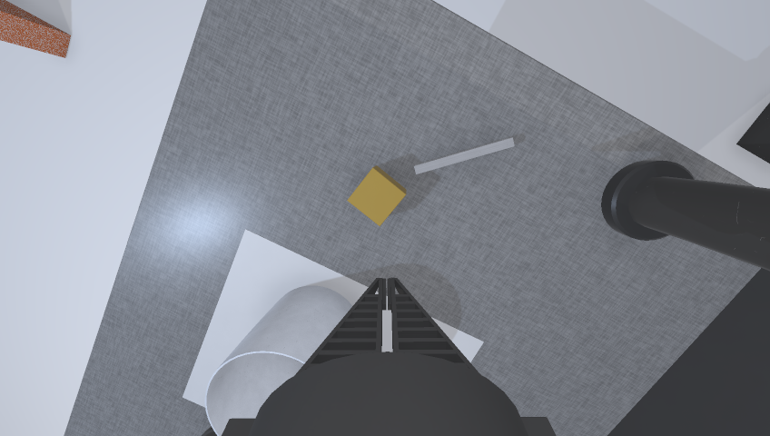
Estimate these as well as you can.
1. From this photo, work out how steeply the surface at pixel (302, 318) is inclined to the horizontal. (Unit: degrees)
About 89 degrees
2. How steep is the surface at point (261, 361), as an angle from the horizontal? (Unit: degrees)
About 89 degrees
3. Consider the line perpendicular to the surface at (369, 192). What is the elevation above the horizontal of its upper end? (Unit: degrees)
About 90 degrees
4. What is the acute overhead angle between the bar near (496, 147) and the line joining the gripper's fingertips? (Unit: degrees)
About 16 degrees
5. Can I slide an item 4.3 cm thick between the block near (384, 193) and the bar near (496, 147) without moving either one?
No
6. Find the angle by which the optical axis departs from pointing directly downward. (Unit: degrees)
About 13 degrees
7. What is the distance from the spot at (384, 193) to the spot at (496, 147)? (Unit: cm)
About 13.4 cm
